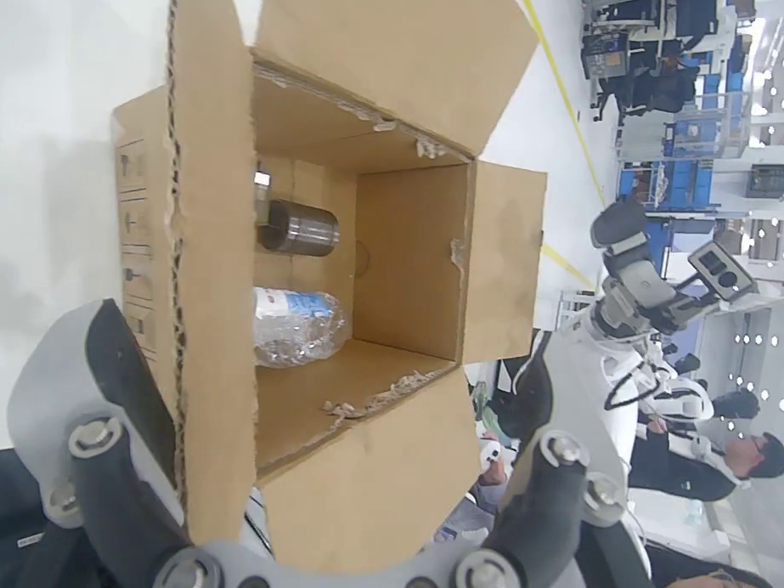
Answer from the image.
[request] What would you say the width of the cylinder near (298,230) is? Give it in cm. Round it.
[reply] Approximately 5 centimetres.
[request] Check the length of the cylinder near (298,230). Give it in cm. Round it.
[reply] Approximately 8 centimetres.
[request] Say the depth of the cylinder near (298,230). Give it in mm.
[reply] Approximately 394 millimetres.
